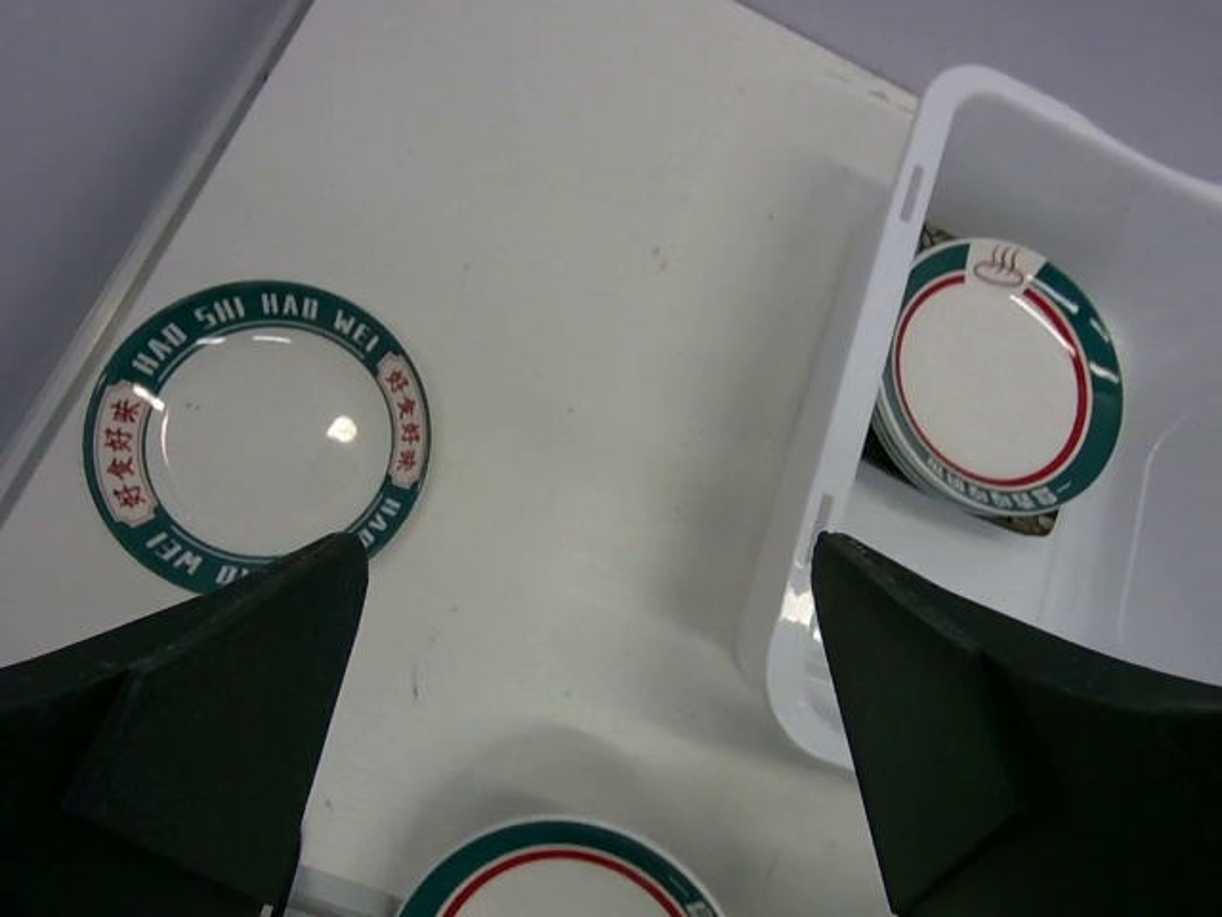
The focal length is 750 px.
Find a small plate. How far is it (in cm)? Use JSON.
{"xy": [256, 421], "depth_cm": 46.5}
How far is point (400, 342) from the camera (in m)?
0.49
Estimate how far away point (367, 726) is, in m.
0.45
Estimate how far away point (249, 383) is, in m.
0.47
